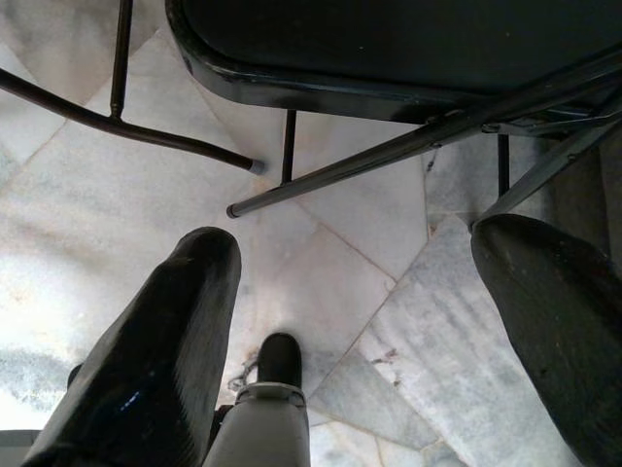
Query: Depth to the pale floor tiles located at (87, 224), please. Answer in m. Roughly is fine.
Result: 0.66 meters
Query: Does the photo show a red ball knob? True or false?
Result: false
